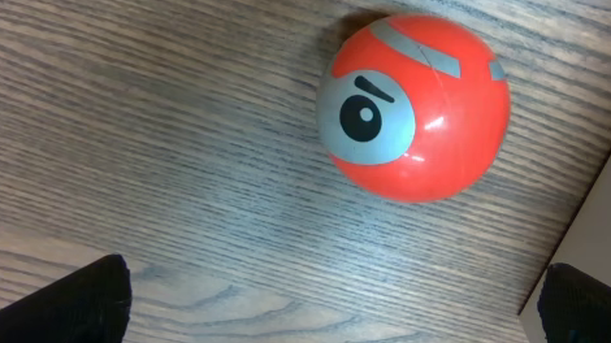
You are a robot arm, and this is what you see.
How far away along the pointing direction is the orange toy from the gripper fingertips? 2.9 centimetres
Looking at the image, how far left or right of the fingertips is the orange toy? right: 2.0 centimetres
In camera terms, does the TCP go up or down to point at the orange toy? up
